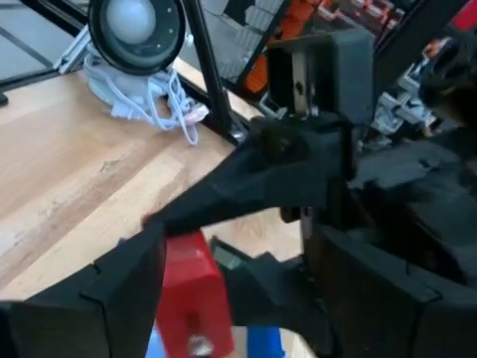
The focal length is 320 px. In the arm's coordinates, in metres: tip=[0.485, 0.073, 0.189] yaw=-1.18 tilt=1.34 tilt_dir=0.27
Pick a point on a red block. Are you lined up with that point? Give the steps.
Red block: pixel (194, 312)
Spot straight below the gripper: (213, 262)
Gap right in the image: about 0.000 m
Gap up in the image: about -0.012 m
Image right, in the arm's axes = (cos(yaw), sin(yaw)) = (cos(-1.18), sin(-1.18)) = (0.381, -0.925)
Image up, in the arm's axes = (-sin(yaw), cos(yaw)) = (0.925, 0.381)
Move = gap right * image right + gap up * image up = 0.000 * (0.381, -0.925) + (-0.012) * (0.925, 0.381) = (-0.011, -0.005) m
Target = tip + move = (0.485, 0.073) + (-0.011, -0.005) = (0.474, 0.068) m
Distance to move = sqrt((-0.011)^2 + (-0.005)^2) = 0.012 m
Lined up (within 0.02 m)? 0.012 < 0.02, so yes
